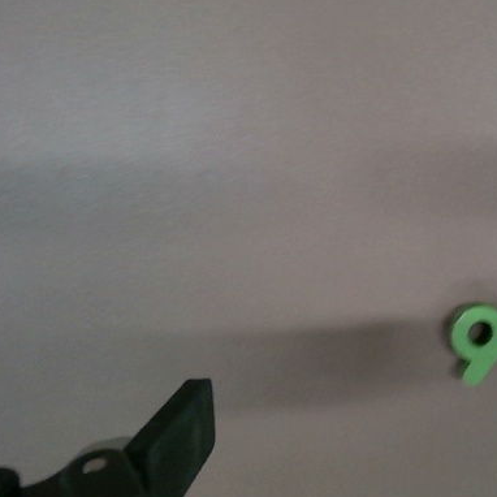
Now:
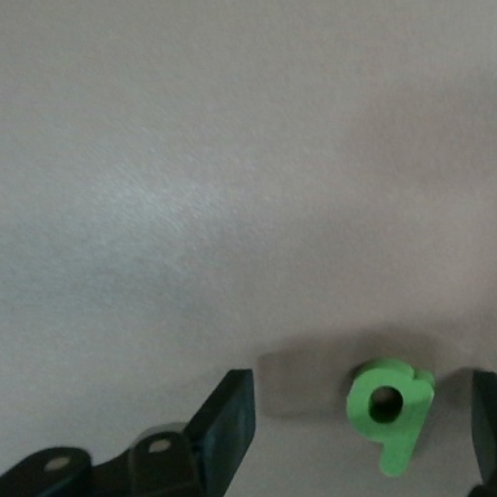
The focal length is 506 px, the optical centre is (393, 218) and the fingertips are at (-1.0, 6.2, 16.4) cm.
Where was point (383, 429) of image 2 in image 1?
[473, 350]
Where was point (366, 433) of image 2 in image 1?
[460, 350]
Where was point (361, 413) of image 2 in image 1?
[461, 335]
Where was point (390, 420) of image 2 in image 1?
[480, 345]
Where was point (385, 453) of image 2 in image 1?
[470, 368]
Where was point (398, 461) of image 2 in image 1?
[477, 375]
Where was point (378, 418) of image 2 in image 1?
[472, 341]
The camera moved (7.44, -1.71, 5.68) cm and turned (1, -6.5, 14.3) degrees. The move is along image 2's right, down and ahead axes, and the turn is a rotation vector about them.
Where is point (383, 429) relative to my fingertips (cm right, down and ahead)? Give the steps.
Same point in image 1: (473, 350)
Lens distortion: small
Without the rotation = (473, 350) rotated by (-1, 6.5, -14.3) degrees = (566, 331)
Shift in x = 566 - 383 = 183 px
Pixels from centre = 566 - 393 = 173 px
Depth = (focal length * move right - pixels from centre * move ahead) / shift = (506 * 7.44 - 173 * 5.68) / 183 = (3764.64 - 982.64) / 183 = 2782 / 183 = 15.2 cm
Right of the camera = (x - centre x) * depth / focal length = (383 - 393) * 15.2 / 506 = -0.3 cm
Down from the camera = (y - centre y) * depth / focal length = (429 - 218) * 15.2 / 506 = 6.3 cm
Offset = (right, down, depth) - fingertips = (-0.3, 6.3, 15.2) - (-1.0, 6.2, 16.4) = (0.7, 0.1, -1.2) cm
Is that point where the fingertips would close? yes
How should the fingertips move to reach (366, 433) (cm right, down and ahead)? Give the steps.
Same point in image 1: (460, 350)
Lens distortion: small
Without the rotation = (460, 350) rotated by (-1, 6.5, -14.3) degrees = (552, 334)
Shift in x = 552 - 366 = 186 px
Pixels from centre = 552 - 393 = 159 px
Depth = (focal length * move right - pixels from centre * move ahead) / shift = (506 * 7.44 - 159 * 5.68) / 186 = (3764.64 - 903.12) / 186 = 2861.52 / 186 = 15.4 cm
Right of the camera = (x - centre x) * depth / focal length = (366 - 393) * 15.4 / 506 = -0.8 cm
Down from the camera = (y - centre y) * depth / focal length = (433 - 218) * 15.4 / 506 = 6.5 cm
Offset = (right, down, depth) - fingertips = (-0.8, 6.5, 15.4) - (-1.0, 6.2, 16.4) = (0.2, 0.3, -1.0) cm
Is that point where the fingertips would close? yes
